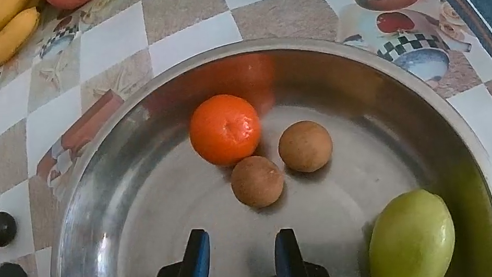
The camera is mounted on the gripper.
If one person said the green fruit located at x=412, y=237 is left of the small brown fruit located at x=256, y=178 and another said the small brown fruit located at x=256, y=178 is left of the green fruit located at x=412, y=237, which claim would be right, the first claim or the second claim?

the second claim

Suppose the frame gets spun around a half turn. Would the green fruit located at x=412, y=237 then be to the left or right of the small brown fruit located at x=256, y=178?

left

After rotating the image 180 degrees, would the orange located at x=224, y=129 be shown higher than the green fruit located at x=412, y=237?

no

